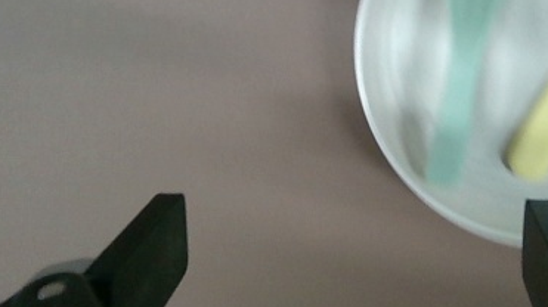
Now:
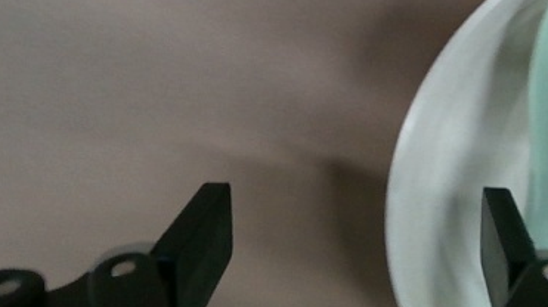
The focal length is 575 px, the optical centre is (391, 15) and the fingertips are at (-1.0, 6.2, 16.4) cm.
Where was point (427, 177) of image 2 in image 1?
[386, 55]
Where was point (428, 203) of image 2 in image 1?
[390, 73]
